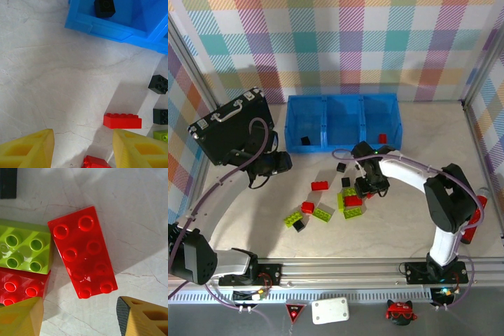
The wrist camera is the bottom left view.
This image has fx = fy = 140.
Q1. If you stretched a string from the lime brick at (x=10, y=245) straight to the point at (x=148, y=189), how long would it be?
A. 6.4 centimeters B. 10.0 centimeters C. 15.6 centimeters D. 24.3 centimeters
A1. B

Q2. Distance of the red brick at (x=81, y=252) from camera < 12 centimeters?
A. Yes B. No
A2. A

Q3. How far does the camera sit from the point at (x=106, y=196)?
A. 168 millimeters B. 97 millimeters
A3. B

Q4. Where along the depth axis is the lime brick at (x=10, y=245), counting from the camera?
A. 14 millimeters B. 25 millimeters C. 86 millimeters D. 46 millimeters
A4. C

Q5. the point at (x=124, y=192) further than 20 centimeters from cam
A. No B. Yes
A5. A

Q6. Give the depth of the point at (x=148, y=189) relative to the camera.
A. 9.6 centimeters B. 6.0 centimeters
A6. A

